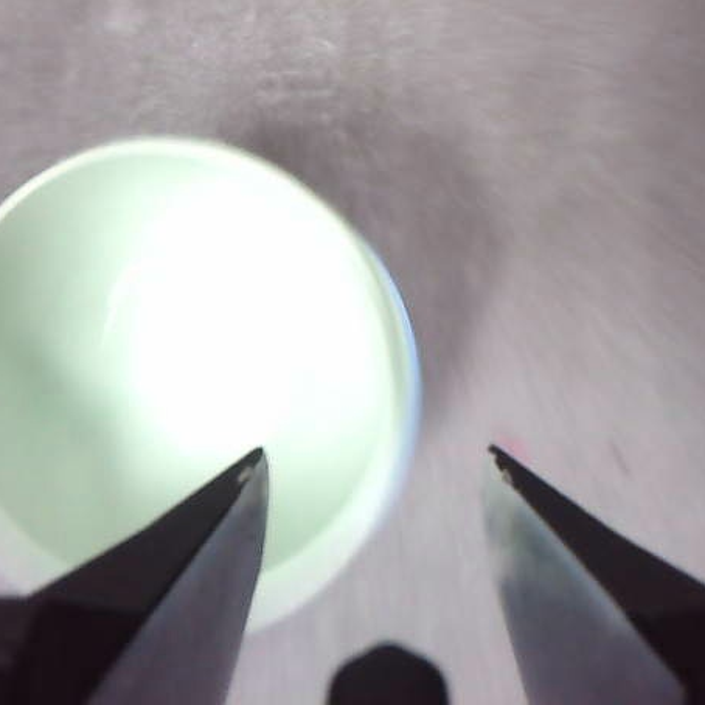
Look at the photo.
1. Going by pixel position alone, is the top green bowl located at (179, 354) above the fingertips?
yes
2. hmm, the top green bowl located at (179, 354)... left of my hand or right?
left
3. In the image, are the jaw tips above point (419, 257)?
no
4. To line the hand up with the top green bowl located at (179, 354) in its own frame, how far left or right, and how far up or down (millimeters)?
75 to the left and 32 down
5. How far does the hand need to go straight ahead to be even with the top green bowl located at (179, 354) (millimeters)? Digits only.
129
